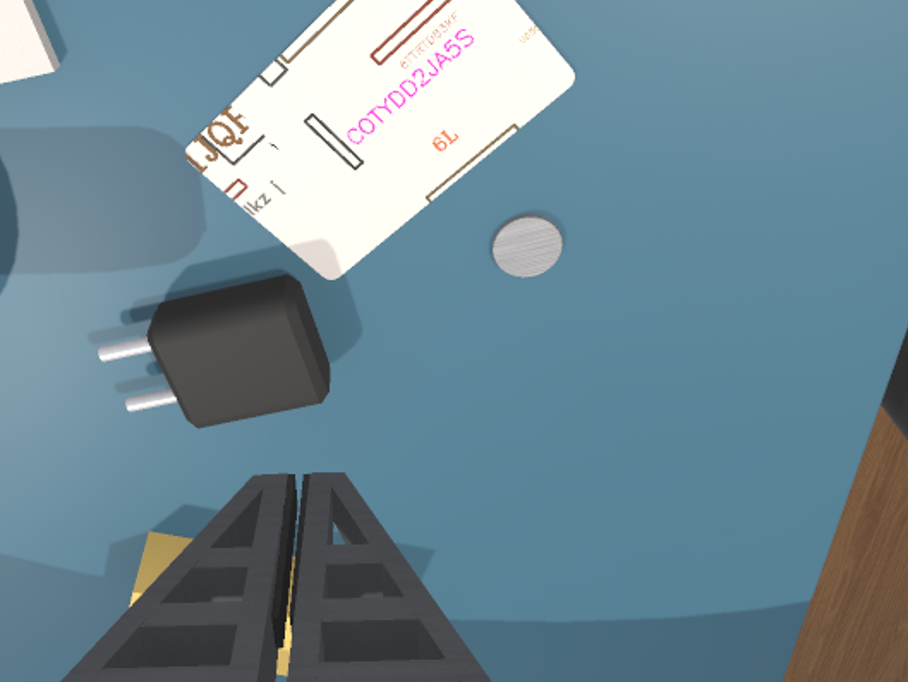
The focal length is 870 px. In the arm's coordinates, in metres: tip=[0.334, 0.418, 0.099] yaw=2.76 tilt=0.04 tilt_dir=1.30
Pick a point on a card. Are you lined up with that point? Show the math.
Card: pixel (383, 100)
Spot straight below the gripper: (330, 145)
Gap right in the image ≈ 0.014 m
Gap up in the image ≈ 0.011 m
Image right, in the arm's axes = (cos(yaw), sin(yaw)) = (cos(2.76), sin(2.76)) = (-0.928, 0.372)
Image up, in the arm's axes = (-sin(yaw), cos(yaw)) = (-0.372, -0.928)
Move = gap right × image right + gap up × image up = 0.014 × (-0.928, 0.372) + 0.011 × (-0.372, -0.928) = (-0.017, -0.005) m
New position = tip + move = (0.334, 0.418) + (-0.017, -0.005) = (0.317, 0.413) m
Distance to move = √((-0.017)² + (-0.005)²) = 0.018 m
Lined up (within 0.02 m)? 0.018 < 0.02, so yes
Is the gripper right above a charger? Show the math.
Charger: pixel (234, 353)
Spot straight below the gripper: (330, 145)
Gap right in the image ≈ -0.028 m
Gap up in the image ≈ -0.052 m
Image right, in the arm's axes = (cos(yaw), sin(yaw)) = (cos(2.76), sin(2.76)) = (-0.928, 0.372)
Image up, in the arm's axes = (-sin(yaw), cos(yaw)) = (-0.372, -0.928)
Move = gap right × image right + gap up × image up = -0.028 × (-0.928, 0.372) + (-0.052) × (-0.372, -0.928) = (0.045, 0.038) m
New position = tip + move = (0.334, 0.418) + (0.045, 0.038) = (0.379, 0.456) m
Distance to move = √(0.045² + 0.038²) = 0.059 m
Lined up (within 0.02 m)? 0.059 ≥ 0.02, so no
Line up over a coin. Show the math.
Coin: pixel (527, 246)
Spot straight below the gripper: (330, 145)
Gap right in the image ≈ 0.052 m
Gap up in the image ≈ -0.031 m
Image right, in the arm's axes = (cos(yaw), sin(yaw)) = (cos(2.76), sin(2.76)) = (-0.928, 0.372)
Image up, in the arm's axes = (-sin(yaw), cos(yaw)) = (-0.372, -0.928)
Move = gap right × image right + gap up × image up = 0.052 × (-0.928, 0.372) + (-0.031) × (-0.372, -0.928) = (-0.037, 0.048) m
New position = tip + move = (0.334, 0.418) + (-0.037, 0.048) = (0.297, 0.466) m
Distance to move = √((-0.037)² + 0.048²) = 0.061 m
Already lined up (within 0.02 m)? 0.061 ≥ 0.02, so no
